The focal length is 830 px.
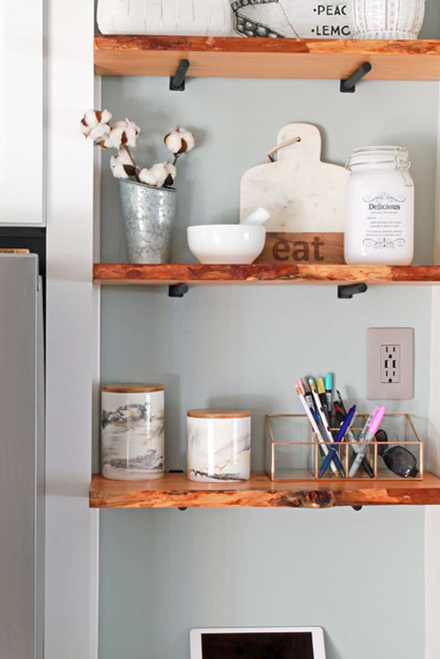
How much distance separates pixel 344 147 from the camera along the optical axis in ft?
5.31

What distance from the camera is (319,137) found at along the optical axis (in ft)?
5.26

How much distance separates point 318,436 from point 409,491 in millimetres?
191

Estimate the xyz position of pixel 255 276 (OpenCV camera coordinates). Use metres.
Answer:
(0.06, -0.09, 1.40)

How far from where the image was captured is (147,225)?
147cm

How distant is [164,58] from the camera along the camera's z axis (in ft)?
4.77

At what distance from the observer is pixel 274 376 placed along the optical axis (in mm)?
1610

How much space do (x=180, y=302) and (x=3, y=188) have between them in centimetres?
39

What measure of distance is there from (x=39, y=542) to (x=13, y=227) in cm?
57

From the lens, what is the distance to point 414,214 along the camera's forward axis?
162 centimetres

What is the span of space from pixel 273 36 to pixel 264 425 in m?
0.74

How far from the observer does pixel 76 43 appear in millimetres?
1498

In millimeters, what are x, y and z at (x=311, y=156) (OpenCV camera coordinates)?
(175, -330, 1604)

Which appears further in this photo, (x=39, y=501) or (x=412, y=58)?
(x=412, y=58)

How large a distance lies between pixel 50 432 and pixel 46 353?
142 mm

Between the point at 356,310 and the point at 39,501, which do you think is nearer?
the point at 39,501

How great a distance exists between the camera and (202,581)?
1590 mm

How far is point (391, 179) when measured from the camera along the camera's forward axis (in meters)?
1.47

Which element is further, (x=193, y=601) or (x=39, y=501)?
(x=193, y=601)

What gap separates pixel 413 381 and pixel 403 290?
178 mm

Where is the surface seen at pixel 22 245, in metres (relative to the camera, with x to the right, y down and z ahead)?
(-0.36, -0.15, 1.53)
